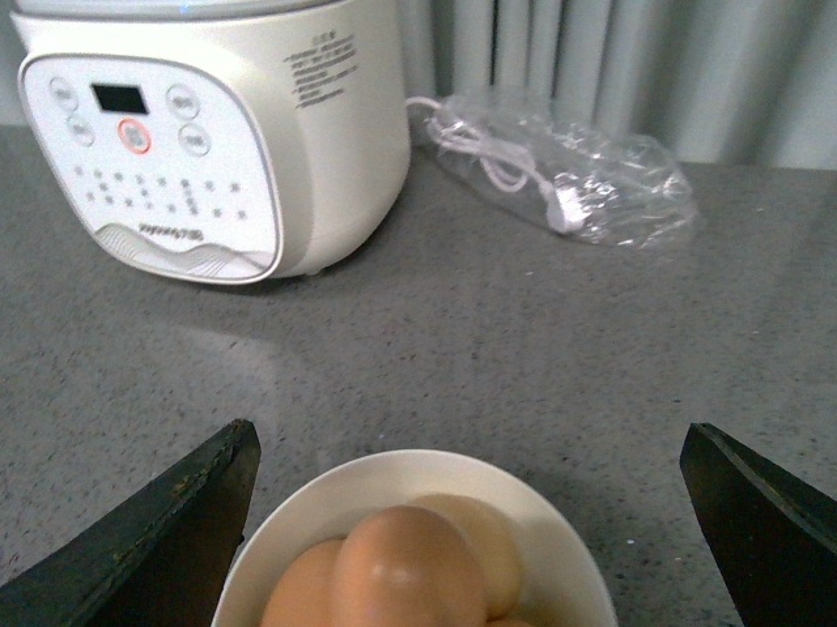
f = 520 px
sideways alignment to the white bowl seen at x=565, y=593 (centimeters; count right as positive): 3.9
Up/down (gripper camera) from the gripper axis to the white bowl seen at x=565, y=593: down
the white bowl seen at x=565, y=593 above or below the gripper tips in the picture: below
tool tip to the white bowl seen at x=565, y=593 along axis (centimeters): 2.4
